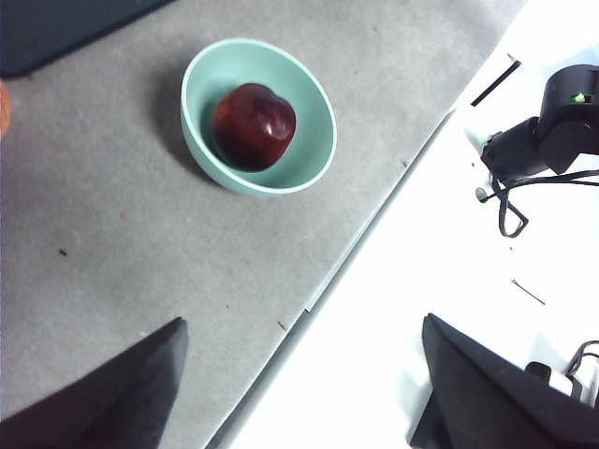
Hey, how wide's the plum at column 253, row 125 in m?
around 0.061 m
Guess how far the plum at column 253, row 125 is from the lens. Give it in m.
around 0.298 m
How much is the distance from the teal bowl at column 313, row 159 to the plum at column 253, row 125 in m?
around 0.062 m
